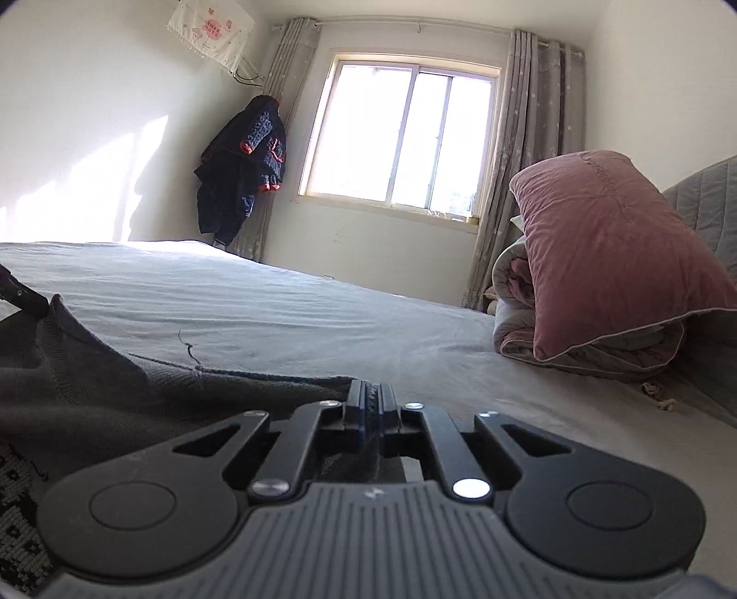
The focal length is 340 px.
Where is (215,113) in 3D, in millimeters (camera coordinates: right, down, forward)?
(-1176, -1447, 2091)

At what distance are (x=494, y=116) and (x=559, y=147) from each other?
0.527 meters

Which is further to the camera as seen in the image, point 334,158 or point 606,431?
point 334,158

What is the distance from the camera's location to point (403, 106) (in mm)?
2374

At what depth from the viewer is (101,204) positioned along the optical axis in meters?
1.465

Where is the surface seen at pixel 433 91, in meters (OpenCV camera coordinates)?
(0.493, -1.700, 2.313)

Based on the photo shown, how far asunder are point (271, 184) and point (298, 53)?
122.8cm

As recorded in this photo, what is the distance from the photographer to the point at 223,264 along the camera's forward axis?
1.179 meters

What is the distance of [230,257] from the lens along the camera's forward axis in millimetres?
1423

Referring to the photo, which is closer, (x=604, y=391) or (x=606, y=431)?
(x=606, y=431)

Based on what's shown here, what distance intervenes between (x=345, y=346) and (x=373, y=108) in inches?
98.02

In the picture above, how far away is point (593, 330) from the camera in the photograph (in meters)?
0.479

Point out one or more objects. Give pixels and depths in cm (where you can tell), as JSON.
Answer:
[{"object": "grey sweater", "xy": [115, 383]}, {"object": "pink pillow", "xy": [613, 258], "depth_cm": 46.2}, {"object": "dark jacket", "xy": [240, 184], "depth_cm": 214.8}, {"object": "window", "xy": [401, 138]}]

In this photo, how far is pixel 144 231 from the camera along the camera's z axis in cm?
186.7

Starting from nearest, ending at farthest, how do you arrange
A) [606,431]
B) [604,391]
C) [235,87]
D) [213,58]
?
1. [606,431]
2. [604,391]
3. [213,58]
4. [235,87]

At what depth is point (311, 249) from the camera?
2531 millimetres

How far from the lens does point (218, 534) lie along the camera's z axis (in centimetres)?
4.1

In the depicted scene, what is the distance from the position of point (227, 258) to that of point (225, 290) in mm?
710
